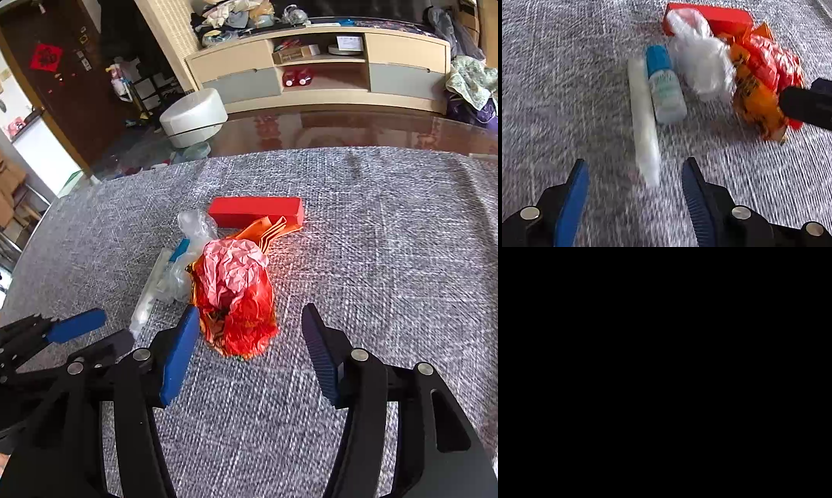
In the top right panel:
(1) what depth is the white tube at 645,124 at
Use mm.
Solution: 149 mm or so.
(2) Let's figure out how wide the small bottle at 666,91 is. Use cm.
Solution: About 2 cm, judging by the image.
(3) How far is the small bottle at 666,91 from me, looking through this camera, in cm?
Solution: The camera is 16 cm from the small bottle at 666,91.
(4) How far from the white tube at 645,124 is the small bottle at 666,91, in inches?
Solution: Straight line: 1 in.
